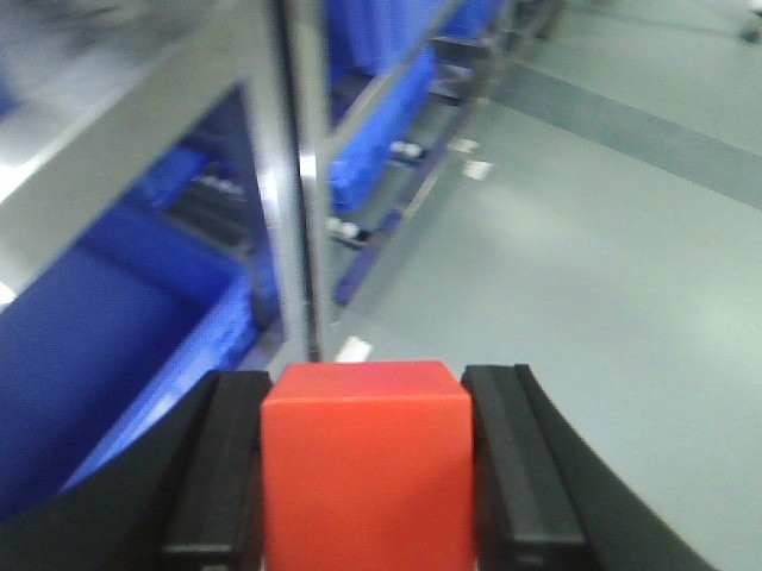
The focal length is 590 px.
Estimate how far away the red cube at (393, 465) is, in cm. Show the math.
Physical size ~ 3.5 cm
Edges: (262, 467), (473, 465)
Apparent size = sqrt((473 - 262)**2 + (467 - 465)**2) = 211 px
Depth = focal length * physical size / apparent size = 590 * 3.5 / 211 = 9.8 cm
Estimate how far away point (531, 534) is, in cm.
7.4
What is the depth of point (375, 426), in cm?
9.7
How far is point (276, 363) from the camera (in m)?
0.86
